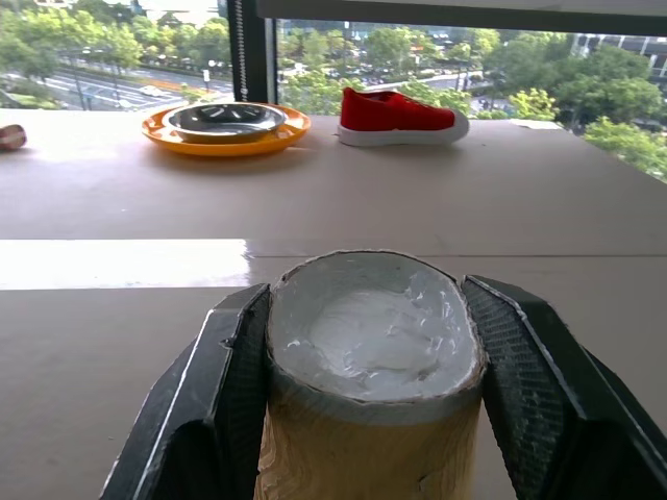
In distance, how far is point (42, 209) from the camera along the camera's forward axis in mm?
340

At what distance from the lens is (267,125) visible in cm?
52.2

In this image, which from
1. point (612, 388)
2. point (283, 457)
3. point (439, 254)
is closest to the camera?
point (612, 388)

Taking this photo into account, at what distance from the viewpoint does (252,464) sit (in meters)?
0.076

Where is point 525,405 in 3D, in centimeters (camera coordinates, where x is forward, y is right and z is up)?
(7.1, 3.4, -2.7)

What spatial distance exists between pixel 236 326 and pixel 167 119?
0.495 meters

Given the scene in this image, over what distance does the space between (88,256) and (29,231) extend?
0.237 feet

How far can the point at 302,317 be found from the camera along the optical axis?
9.8 cm

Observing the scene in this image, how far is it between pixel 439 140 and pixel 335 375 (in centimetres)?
49.8

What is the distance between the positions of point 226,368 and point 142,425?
15 mm

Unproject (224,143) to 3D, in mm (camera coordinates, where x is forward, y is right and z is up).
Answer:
(463, -113, 119)

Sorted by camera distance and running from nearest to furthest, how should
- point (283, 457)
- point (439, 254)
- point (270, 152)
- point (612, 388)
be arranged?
point (612, 388)
point (283, 457)
point (439, 254)
point (270, 152)

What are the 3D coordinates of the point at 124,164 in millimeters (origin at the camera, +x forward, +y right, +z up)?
(440, -215, 91)

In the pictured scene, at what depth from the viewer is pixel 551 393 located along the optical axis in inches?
2.52

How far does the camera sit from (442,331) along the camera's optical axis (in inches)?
3.71

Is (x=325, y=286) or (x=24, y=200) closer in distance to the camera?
(x=325, y=286)

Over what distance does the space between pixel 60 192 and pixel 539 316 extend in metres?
0.413

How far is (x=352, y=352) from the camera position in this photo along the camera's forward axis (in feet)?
0.292

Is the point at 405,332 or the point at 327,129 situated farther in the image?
the point at 327,129

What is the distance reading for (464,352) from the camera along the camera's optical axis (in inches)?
3.45

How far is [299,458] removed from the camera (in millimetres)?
85

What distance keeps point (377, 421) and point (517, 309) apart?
3.3 cm

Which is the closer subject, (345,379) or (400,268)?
(345,379)
